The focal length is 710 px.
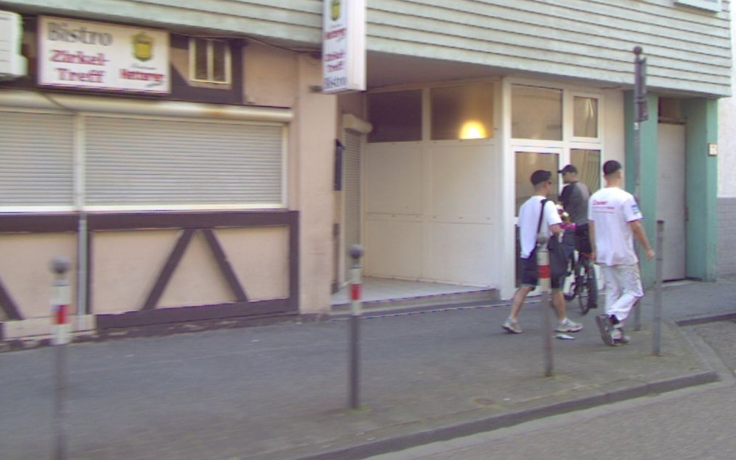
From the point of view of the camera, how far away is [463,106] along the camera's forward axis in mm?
12445

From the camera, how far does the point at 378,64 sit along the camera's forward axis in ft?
29.7

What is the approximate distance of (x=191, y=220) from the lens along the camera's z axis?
7.05 meters

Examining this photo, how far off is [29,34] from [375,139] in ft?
19.2

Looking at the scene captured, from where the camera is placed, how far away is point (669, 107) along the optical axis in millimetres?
12648

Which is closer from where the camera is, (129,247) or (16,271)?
(16,271)

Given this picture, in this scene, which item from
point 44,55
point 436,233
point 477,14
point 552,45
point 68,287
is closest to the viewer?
point 44,55

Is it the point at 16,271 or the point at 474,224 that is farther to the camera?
the point at 474,224

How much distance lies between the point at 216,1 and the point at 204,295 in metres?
2.86

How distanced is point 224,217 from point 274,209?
1.90ft

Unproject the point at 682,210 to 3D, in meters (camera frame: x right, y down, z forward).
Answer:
(5.32, -0.35, 12.63)

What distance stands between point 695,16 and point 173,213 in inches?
359

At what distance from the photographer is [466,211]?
1016 cm

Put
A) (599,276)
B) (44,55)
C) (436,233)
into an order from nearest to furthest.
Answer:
(44,55) → (599,276) → (436,233)

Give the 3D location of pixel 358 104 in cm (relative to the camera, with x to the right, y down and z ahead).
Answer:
(-15, -188, 1097)

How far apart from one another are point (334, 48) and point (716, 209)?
846cm

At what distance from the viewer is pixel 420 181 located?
34.4 feet

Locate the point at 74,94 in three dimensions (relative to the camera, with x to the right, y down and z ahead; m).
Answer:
(-2.70, -1.18, 6.26)

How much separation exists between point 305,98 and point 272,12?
1.02m

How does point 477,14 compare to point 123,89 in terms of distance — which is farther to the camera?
point 477,14

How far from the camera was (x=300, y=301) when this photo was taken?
7.89 meters

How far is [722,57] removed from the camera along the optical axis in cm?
1218

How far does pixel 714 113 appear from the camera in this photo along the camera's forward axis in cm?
1258
